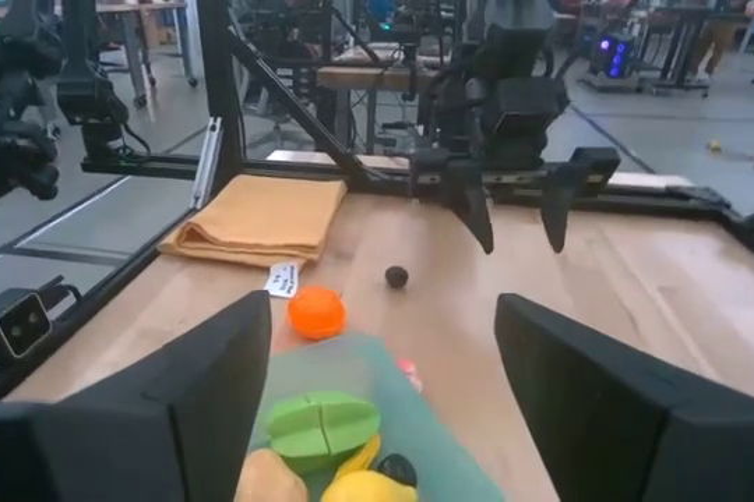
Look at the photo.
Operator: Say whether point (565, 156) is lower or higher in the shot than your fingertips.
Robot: In the shot, point (565, 156) appears higher than the fingertips.
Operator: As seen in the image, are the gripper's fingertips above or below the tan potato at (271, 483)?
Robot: In the image, the gripper's fingertips are above the tan potato at (271, 483).
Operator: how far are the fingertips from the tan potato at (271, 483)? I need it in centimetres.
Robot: It's 18.9 cm.
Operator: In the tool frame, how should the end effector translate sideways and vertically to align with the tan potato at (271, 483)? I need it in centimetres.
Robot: The gripper should go 4.9 cm to the left and 15.7 cm down.
